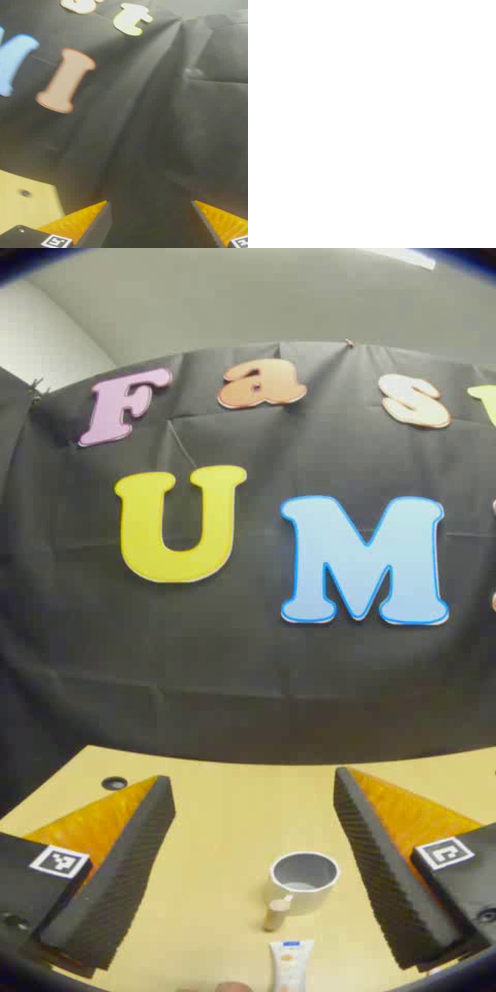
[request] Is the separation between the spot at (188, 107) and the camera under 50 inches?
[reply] Yes.
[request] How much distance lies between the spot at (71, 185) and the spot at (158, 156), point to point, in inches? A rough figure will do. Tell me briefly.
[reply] Roughly 18 inches.
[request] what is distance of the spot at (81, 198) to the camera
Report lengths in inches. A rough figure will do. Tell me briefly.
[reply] Close to 31 inches.
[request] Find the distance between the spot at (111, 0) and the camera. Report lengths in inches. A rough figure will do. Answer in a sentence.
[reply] That's 31 inches.
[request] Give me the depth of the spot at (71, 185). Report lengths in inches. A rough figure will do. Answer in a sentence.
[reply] The spot at (71, 185) sits about 31 inches away.
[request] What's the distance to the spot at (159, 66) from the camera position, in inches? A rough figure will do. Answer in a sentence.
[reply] I'd say 35 inches.
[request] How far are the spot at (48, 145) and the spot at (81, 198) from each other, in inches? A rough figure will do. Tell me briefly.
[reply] Best guess: 13 inches.
